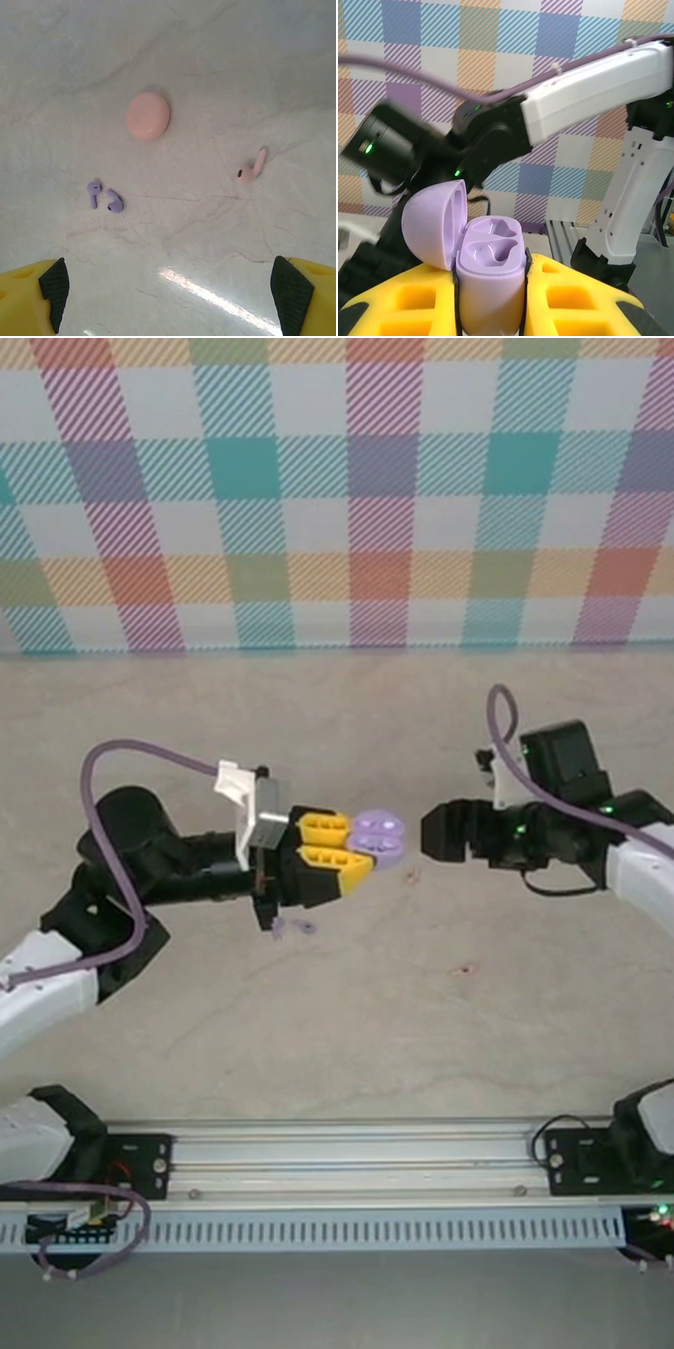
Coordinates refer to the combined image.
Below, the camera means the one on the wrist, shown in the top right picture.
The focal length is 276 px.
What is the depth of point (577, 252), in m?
0.445
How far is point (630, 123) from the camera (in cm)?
37.0
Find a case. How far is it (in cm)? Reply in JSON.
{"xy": [490, 270], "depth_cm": 7.0}
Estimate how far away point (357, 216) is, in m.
0.717
